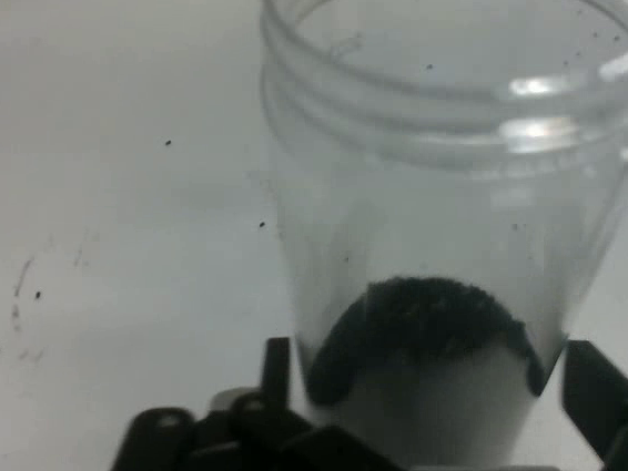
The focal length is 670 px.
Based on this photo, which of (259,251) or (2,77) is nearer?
(259,251)

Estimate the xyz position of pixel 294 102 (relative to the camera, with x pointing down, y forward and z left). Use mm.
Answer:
(-71, 356, 10)

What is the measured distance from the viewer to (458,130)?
12.74 inches

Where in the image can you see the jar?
(435, 176)

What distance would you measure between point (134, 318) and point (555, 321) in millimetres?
171

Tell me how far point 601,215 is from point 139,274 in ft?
0.684

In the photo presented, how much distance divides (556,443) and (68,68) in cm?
33.2

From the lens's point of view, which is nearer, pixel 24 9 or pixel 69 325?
pixel 69 325

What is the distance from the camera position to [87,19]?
1.436 ft

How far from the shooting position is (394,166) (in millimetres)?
316

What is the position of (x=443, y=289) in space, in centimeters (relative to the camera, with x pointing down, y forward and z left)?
(2.2, 27.3, -5.3)

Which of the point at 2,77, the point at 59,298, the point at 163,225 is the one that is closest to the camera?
the point at 59,298

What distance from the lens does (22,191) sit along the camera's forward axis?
33.3 cm

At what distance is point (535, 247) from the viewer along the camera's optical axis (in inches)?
11.42

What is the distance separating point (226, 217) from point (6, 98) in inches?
6.50

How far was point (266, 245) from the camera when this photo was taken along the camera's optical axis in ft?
0.997

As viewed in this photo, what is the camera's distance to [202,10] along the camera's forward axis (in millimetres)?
441

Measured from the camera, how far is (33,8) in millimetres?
449
